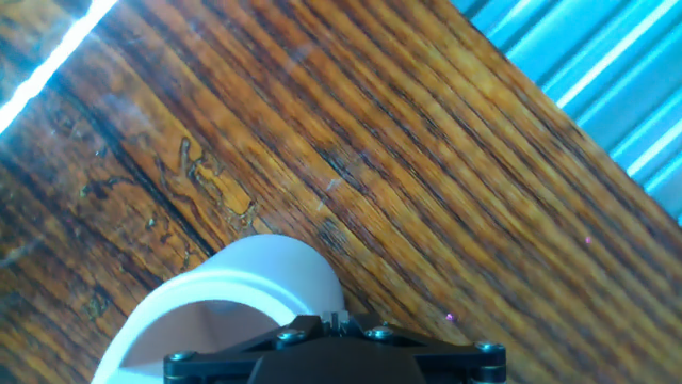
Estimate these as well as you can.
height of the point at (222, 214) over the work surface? 0.0 inches.
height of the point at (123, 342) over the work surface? 6.0 inches.
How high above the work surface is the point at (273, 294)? 5.5 inches.
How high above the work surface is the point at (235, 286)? 5.6 inches.
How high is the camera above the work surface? 15.8 inches.
